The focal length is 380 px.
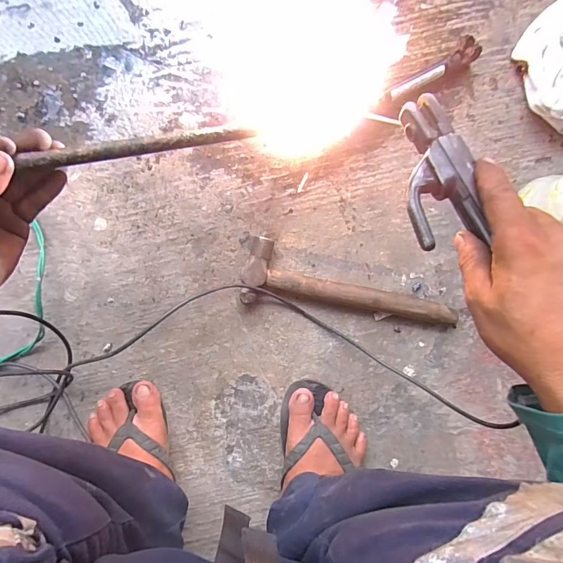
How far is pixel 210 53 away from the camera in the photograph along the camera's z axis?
0.50 m

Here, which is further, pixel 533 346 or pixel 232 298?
pixel 232 298

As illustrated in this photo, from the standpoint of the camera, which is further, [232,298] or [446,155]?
[232,298]

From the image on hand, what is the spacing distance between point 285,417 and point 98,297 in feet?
0.96

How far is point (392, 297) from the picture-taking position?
0.50 metres

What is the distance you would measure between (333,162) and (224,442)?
40.5 cm

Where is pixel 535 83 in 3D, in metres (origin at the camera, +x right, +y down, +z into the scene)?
(0.330, -0.257, 0.499)

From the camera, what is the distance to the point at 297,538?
39.8 centimetres

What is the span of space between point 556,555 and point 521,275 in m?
0.14

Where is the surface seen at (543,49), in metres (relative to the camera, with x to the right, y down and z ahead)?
(0.331, -0.293, 0.487)

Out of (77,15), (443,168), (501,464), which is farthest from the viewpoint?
(501,464)

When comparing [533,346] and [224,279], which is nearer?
[533,346]

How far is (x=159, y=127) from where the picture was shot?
0.50m

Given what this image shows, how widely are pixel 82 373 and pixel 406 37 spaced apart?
0.62 m

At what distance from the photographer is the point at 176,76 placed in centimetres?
49.7

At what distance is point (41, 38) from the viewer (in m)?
0.48

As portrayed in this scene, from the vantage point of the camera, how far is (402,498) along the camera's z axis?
279 mm

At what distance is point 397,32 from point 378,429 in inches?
21.27

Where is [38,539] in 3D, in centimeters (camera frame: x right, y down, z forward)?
(-13.2, 13.9, 20.8)

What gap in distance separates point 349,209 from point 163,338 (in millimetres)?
302

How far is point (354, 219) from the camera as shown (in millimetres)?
518

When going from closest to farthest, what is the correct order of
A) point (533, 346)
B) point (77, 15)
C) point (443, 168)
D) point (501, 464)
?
point (533, 346) → point (443, 168) → point (77, 15) → point (501, 464)

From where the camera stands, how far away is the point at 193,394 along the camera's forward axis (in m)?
0.52
